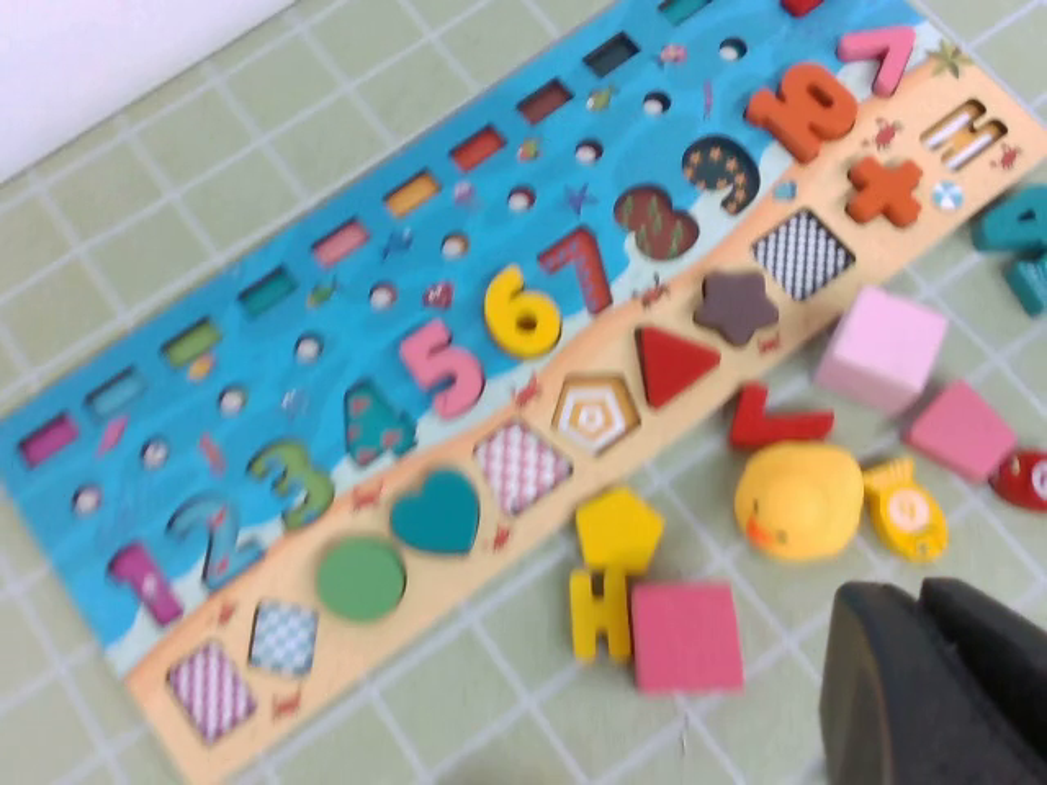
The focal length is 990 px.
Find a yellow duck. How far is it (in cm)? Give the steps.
Location: (799, 501)
Edges: (733, 501), (862, 501)
Size in pixels = 862 - 733 = 129 px
True size ~ 4.8 cm
Depth = focal length * true size / size in pixels = 990 * 4.8 / 129 = 36.8 cm
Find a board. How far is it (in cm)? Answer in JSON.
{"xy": [489, 309], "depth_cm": 42.3}
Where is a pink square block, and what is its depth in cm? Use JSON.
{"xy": [687, 635], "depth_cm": 35.6}
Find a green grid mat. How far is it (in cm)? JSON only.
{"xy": [198, 165], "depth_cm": 46.8}
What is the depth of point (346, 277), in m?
0.440
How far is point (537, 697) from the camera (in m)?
0.380
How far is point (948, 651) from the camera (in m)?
0.094
